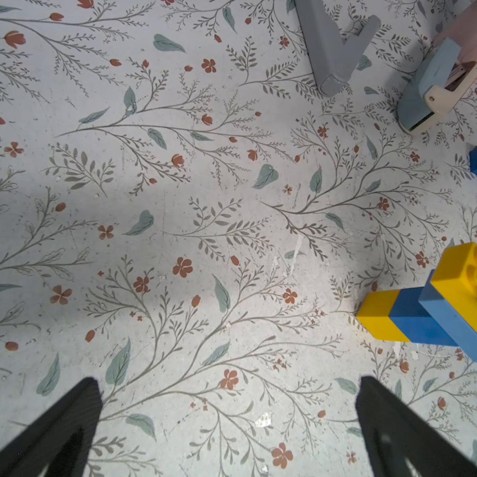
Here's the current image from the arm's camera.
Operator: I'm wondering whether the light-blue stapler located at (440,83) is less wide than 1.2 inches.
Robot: nope
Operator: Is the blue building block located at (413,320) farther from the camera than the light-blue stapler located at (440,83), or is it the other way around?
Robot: Farther: the light-blue stapler
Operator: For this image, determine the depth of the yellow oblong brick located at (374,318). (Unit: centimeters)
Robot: The camera is 25.2 centimeters from the yellow oblong brick located at (374,318).
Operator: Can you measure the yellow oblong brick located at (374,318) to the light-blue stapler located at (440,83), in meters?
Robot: That's roughly 0.294 meters.
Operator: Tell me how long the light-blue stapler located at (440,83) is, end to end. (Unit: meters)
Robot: I'd put the light-blue stapler located at (440,83) at 0.110 meters.
